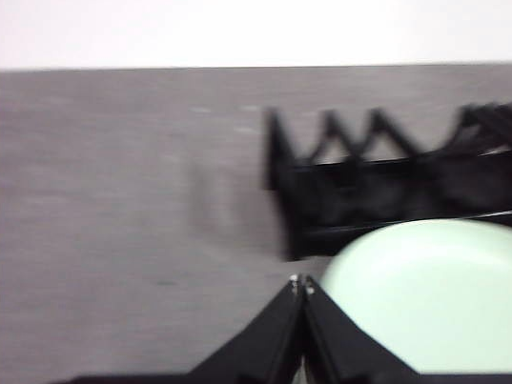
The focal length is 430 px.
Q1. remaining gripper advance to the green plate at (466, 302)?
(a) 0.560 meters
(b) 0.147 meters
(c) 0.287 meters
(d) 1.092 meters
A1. b

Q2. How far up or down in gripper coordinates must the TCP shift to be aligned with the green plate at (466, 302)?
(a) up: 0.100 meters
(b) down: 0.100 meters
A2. b

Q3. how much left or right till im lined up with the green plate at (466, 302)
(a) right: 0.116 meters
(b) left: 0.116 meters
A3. a

